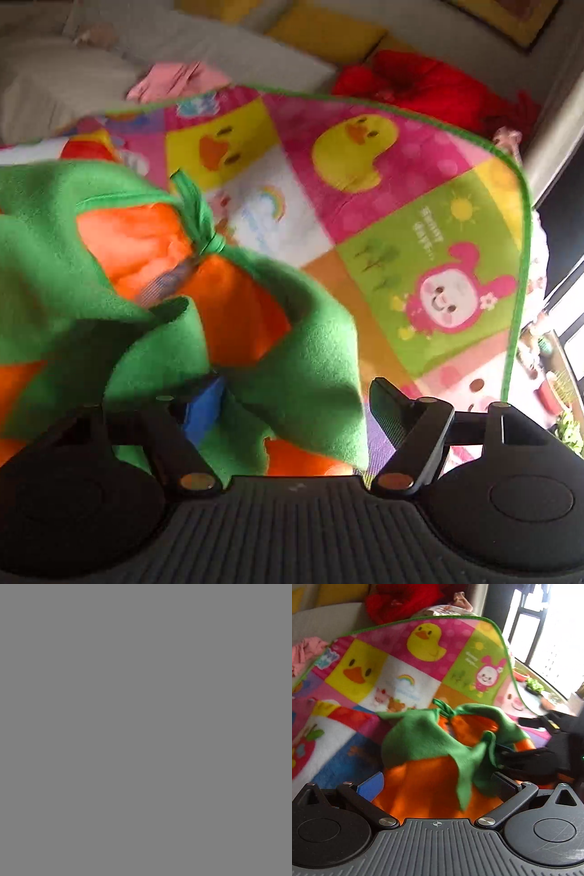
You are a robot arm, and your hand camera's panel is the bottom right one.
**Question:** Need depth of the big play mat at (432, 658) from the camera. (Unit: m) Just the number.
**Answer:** 0.455

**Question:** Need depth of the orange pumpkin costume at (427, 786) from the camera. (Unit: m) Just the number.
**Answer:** 0.177

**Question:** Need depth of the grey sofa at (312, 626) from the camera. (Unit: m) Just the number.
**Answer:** 0.686

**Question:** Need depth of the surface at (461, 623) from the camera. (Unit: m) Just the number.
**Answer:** 0.420

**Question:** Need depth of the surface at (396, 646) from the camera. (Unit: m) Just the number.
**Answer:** 0.461

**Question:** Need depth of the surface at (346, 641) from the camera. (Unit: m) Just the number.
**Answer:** 0.501

